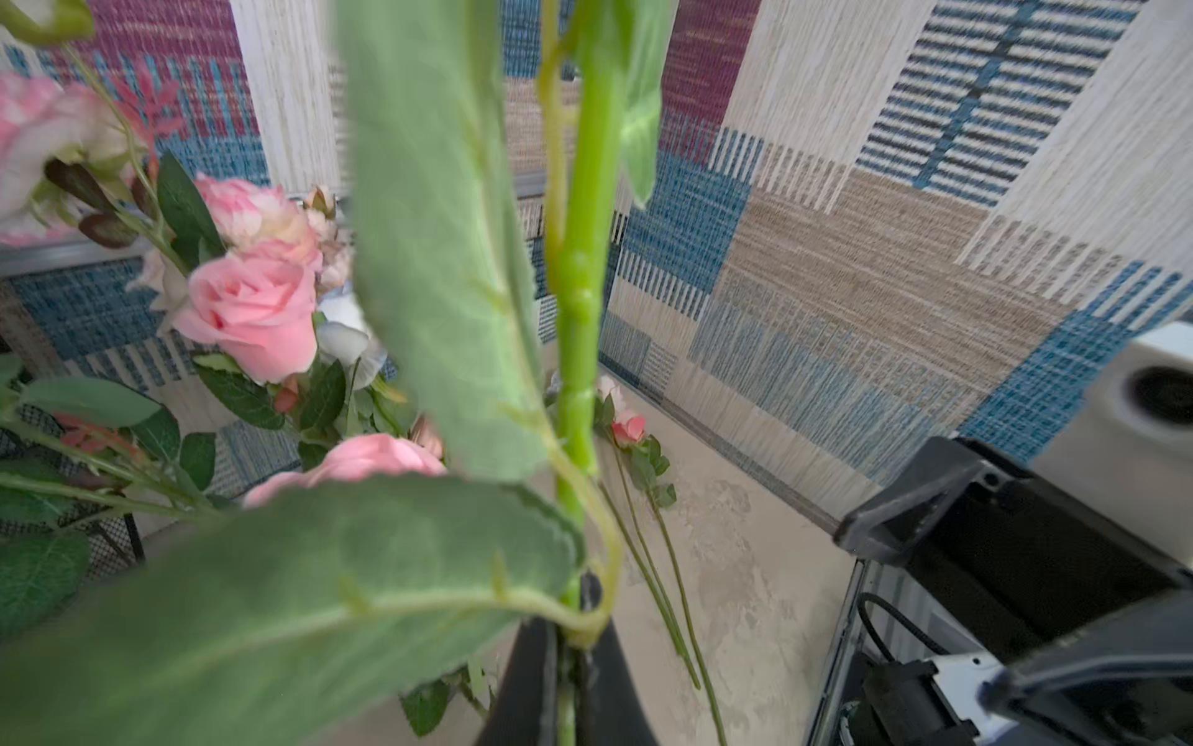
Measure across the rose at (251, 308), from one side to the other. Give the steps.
True size ≈ 5.0 cm
Edge pixels: (238, 363), (264, 258)
Apparent size = sqrt((264 - 238)^2 + (363 - 258)^2) = 108 px
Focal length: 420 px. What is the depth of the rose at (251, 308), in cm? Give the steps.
Distance = focal length * true size / apparent size = 420 * 5.0 / 108 = 19.4 cm
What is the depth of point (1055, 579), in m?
0.172
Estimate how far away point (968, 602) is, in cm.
19.2
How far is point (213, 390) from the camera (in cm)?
21.1
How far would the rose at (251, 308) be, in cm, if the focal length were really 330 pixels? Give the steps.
Distance = focal length * true size / apparent size = 330 * 5.0 / 108 = 15.3 cm
